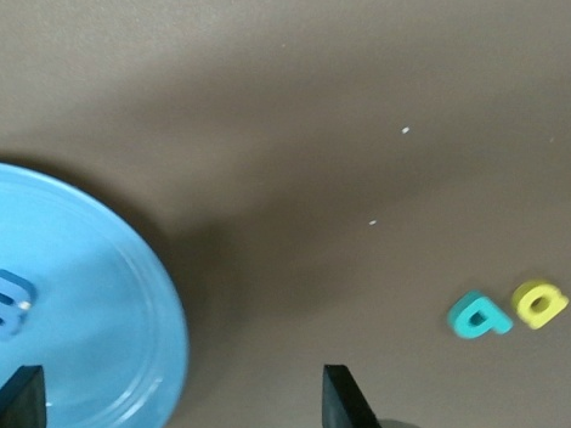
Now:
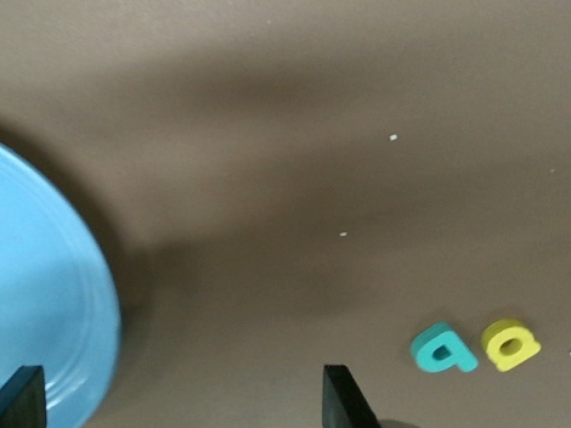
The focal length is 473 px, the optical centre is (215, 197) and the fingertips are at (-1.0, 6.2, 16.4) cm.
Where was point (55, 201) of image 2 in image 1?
[113, 225]
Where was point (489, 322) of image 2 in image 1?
[517, 284]
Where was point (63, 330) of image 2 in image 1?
[133, 339]
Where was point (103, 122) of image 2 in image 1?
[143, 148]
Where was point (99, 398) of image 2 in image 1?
[176, 396]
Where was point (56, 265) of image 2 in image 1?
[119, 283]
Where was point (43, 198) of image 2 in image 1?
[101, 225]
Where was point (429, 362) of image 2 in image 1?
[467, 329]
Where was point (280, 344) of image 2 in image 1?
[327, 329]
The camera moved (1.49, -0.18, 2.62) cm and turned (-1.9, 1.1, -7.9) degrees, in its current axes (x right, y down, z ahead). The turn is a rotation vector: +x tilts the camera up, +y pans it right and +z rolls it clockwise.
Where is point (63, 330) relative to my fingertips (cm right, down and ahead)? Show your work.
Match in image 1: (133, 339)
Lens distortion: small
Without the rotation = (133, 339) rotated by (1.9, -1.1, 7.9) degrees = (107, 310)
Disparity in x = 107 - 63 = 44 px
Pixels from centre = 107 - 215 = -108 px
Depth = (focal length · move right - pixels from centre · move ahead) / disparity = (473 · 1.49 - (-108) · 2.62) / 44 = (704.77 - (-282.96)) / 44 = 987.73 / 44 = 22.4 cm
Right of the camera = (x - centre x) · depth / focal length = (63 - 215) · 22.4 / 473 = -7.2 cm
Down from the camera = (y - centre y) · depth / focal length = (330 - 197) · 22.4 / 473 = 6.3 cm
From the fingertips = (right, down, depth) - fingertips = (-7.2, 6.3, 22.4) - (-1.0, 6.2, 16.4) = (-6.2, 0.1, 6.0) cm
Between the fingers? no
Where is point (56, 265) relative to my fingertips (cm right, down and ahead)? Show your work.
Match in image 1: (119, 283)
Lens distortion: small
Without the rotation = (119, 283) rotated by (1.9, -1.1, 7.9) degrees = (100, 253)
Disparity in x = 100 - 56 = 44 px
Pixels from centre = 100 - 215 = -115 px
Depth = (focal length · move right - pixels from centre · move ahead) / disparity = (473 · 1.49 - (-115) · 2.62) / 44 = (704.77 - (-301.3)) / 44 = 1006.07 / 44 = 22.9 cm
Right of the camera = (x - centre x) · depth / focal length = (56 - 215) · 22.9 / 473 = -7.7 cm
Down from the camera = (y - centre y) · depth / focal length = (265 - 197) · 22.9 / 473 = 3.3 cm
From the fingertips = (right, down, depth) - fingertips = (-7.7, 3.3, 22.9) - (-1.0, 6.2, 16.4) = (-6.7, -2.9, 6.5) cm
Between the fingers? no
